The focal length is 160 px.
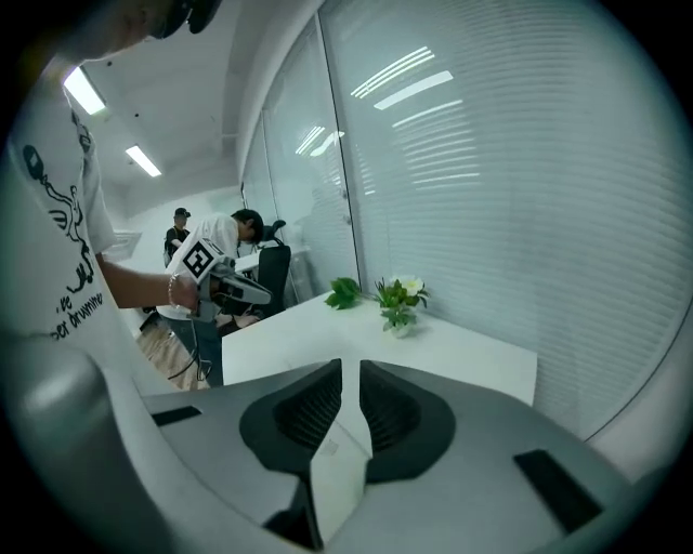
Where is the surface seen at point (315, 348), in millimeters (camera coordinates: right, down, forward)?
(-96, 199, 454)

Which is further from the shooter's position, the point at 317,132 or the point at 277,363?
the point at 317,132

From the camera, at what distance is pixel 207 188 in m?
2.99

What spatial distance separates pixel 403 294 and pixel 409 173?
367 millimetres

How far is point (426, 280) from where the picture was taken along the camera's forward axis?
1.670ft

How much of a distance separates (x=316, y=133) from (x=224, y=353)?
1059mm

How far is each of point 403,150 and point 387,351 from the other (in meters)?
0.59

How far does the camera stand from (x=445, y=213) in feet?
1.29

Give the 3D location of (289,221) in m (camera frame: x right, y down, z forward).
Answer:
(-0.518, -0.524, 1.351)

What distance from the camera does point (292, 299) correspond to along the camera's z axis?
2.00 meters

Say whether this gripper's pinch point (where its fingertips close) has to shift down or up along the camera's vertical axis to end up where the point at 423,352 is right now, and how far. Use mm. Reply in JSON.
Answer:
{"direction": "down", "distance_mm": 126}

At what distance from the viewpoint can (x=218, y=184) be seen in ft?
10.15

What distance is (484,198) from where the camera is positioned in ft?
0.98

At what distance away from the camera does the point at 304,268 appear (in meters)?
1.41

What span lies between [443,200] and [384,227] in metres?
0.23

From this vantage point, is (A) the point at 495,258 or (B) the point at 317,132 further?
(B) the point at 317,132

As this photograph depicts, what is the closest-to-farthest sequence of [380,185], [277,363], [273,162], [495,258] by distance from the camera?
[495,258]
[277,363]
[380,185]
[273,162]

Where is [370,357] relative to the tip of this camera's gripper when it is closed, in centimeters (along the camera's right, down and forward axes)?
(6.4, 14.5, 29.1)

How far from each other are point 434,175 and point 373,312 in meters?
0.49

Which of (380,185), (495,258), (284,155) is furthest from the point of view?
(284,155)

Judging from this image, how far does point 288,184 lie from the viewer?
3.731 feet

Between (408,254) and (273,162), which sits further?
(273,162)

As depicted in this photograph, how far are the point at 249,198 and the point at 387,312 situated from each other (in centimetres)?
339.3

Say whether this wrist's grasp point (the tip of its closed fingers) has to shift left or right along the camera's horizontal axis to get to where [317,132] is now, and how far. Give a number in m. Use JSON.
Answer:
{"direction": "left", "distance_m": 0.151}

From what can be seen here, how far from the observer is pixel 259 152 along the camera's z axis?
1.48 m

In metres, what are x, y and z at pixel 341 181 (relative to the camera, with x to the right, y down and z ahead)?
(-0.030, -0.434, 0.651)

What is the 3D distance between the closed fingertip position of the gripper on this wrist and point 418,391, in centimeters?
5.8
